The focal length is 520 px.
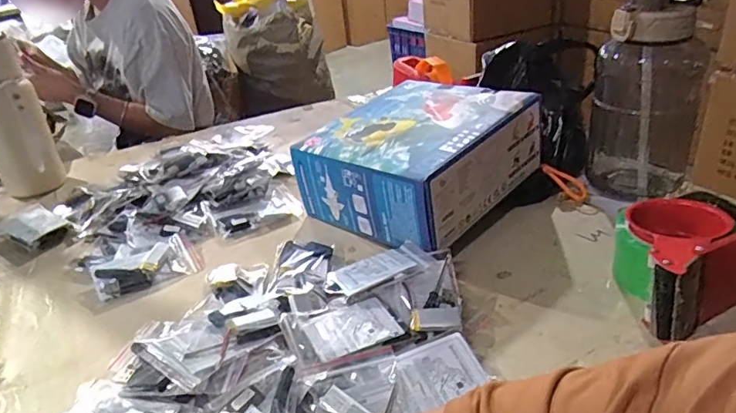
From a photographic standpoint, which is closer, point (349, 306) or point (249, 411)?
point (249, 411)

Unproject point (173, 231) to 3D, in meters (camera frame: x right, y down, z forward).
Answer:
(-0.227, 0.029, 0.603)

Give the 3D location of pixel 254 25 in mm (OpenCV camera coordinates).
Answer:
(-436, -695, 1980)

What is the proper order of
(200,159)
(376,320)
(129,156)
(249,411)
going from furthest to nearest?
(129,156) > (200,159) > (376,320) > (249,411)

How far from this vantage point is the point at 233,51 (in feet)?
6.693

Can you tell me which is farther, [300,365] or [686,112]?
[686,112]

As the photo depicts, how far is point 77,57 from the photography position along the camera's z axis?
1.179 metres

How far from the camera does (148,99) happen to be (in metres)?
1.067

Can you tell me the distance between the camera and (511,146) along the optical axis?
572 mm

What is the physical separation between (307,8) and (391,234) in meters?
1.696

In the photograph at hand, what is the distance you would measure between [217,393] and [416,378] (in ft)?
0.483

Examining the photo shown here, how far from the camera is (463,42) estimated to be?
252.3 cm

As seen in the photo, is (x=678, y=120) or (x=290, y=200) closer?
(x=678, y=120)

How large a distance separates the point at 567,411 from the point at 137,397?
1.003ft

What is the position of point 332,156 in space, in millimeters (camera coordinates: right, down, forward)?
(-38, -54, 556)

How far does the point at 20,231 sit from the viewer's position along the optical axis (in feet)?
2.024

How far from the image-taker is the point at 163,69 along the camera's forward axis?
103.5cm

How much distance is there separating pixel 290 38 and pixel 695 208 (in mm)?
1772

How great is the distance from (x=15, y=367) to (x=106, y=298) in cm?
9.9

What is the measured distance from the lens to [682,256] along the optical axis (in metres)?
0.399

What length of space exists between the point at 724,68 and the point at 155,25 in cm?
148.2

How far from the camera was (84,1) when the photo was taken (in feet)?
3.508

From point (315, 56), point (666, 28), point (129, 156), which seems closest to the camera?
point (666, 28)
